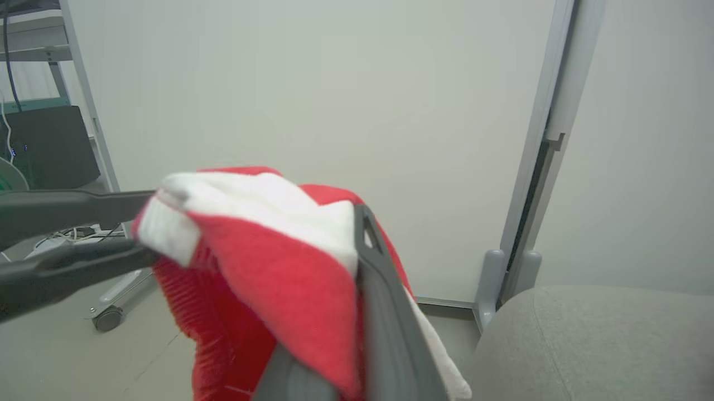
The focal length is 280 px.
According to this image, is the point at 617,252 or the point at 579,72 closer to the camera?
the point at 579,72

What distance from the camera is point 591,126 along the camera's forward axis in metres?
0.484

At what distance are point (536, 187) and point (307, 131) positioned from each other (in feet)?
1.589

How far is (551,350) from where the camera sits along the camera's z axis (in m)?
0.277

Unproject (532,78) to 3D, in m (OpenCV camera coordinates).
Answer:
(0.313, -0.212, 0.468)

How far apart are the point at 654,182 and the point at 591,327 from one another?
431mm

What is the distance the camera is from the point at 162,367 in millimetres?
594

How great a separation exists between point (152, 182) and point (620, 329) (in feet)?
3.003

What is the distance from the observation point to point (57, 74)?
1.457 metres

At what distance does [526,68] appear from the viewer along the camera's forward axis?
1.519 ft

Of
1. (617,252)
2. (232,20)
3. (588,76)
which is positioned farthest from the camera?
(617,252)

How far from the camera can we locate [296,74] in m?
0.527

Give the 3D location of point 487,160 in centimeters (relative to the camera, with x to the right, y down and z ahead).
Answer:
(26.3, -7.7, 53.6)

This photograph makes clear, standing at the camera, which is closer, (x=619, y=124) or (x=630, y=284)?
(x=619, y=124)

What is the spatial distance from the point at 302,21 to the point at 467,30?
29.0 centimetres

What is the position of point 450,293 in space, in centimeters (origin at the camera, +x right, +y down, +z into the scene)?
(24.0, 23.6, 67.8)

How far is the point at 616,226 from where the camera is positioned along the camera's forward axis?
1.801ft

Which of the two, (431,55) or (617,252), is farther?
(617,252)

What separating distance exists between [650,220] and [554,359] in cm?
49.8

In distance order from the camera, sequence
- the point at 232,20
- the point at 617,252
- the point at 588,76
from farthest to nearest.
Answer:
the point at 617,252 → the point at 232,20 → the point at 588,76

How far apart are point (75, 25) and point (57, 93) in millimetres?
1470

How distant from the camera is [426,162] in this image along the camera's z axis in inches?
21.88

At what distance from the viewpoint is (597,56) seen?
439mm
